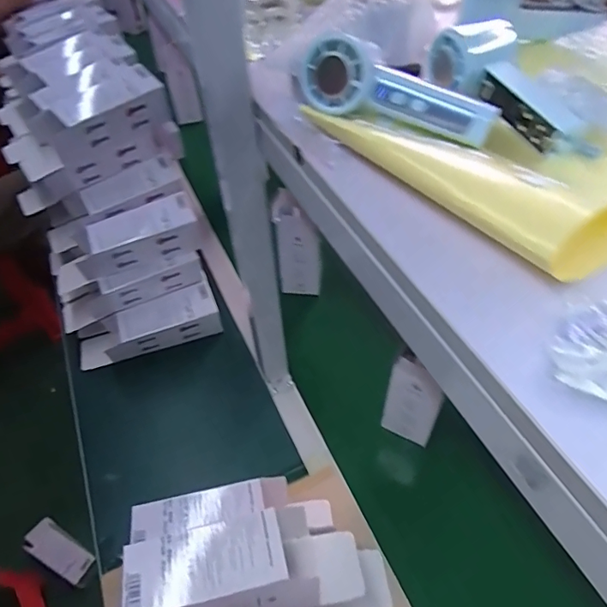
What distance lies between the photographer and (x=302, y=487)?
694 mm

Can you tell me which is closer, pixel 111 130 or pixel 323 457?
pixel 323 457

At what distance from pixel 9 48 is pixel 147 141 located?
43.8 cm

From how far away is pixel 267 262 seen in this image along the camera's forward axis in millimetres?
773

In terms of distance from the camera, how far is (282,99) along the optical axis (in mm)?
448

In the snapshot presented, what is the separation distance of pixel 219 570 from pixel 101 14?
1162 millimetres

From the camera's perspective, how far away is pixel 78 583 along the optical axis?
4.314 ft

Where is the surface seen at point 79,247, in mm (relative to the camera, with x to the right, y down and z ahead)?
(-401, -100, 860)

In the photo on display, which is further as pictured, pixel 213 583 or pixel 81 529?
pixel 81 529

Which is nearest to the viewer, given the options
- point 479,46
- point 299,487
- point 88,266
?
point 479,46

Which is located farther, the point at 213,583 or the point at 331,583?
the point at 331,583

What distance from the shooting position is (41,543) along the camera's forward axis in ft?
4.386

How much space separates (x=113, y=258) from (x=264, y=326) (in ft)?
0.880

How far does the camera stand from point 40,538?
1.348m

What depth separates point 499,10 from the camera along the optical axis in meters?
0.474

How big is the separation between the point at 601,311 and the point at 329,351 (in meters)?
0.749

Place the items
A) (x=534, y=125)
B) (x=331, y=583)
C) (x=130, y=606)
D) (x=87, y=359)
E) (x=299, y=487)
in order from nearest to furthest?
(x=534, y=125) → (x=130, y=606) → (x=331, y=583) → (x=299, y=487) → (x=87, y=359)

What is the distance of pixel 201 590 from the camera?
47.7cm

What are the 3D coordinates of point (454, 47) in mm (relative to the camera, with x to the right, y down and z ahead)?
(127, -215, 404)

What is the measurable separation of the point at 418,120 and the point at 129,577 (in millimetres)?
508

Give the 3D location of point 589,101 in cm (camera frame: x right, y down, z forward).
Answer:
(22.9, -16.2, 38.6)

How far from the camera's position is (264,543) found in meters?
0.509

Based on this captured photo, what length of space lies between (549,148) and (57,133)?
2.359 ft
